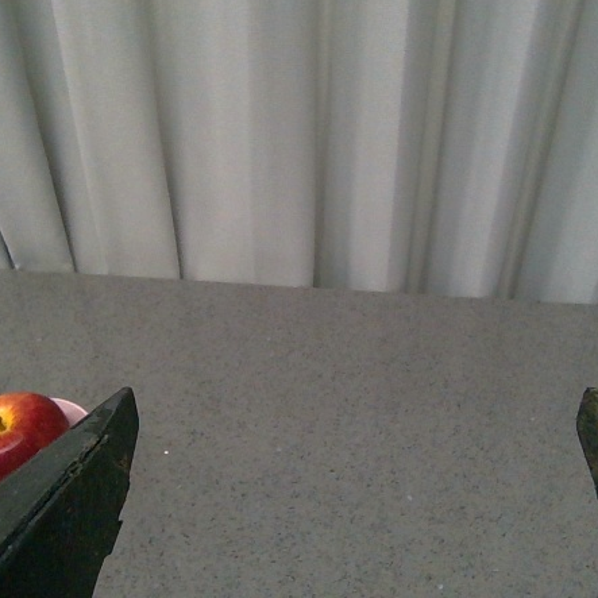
Shift the hand to face the apple near <4, 439>: how much over and up or down? [cm] Answer in JSON. Count right and up as positive.
Answer:
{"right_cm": -20.2, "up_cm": -19.3}
Is the gripper going to be short of the apple near <4, 439> even after moving 10cm in the direction it points? Answer in JSON.
Answer:
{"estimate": true}
